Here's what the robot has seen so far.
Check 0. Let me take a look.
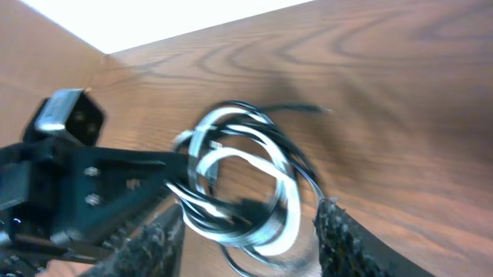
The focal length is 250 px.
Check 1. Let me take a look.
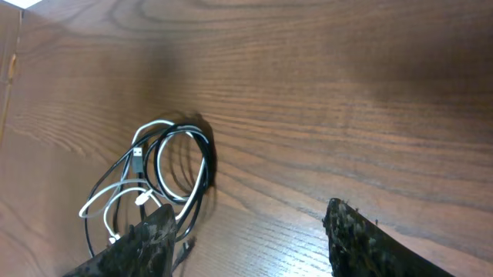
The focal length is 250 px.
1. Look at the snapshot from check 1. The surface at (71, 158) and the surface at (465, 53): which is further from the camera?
surface at (71, 158)
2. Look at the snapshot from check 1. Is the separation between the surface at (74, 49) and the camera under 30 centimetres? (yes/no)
No.
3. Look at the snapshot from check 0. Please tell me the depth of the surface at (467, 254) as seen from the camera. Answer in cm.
21.4
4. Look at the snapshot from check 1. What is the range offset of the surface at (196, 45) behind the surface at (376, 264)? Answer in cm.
24.3
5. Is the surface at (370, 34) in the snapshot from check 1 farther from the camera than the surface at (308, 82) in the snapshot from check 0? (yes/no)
No.
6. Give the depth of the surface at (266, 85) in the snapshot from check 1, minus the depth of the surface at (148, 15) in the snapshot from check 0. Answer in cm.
-35.1
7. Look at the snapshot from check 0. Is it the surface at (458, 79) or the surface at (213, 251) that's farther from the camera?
surface at (213, 251)
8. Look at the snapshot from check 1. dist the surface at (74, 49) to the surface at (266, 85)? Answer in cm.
46.6
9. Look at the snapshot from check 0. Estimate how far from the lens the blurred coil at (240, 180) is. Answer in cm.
37.1
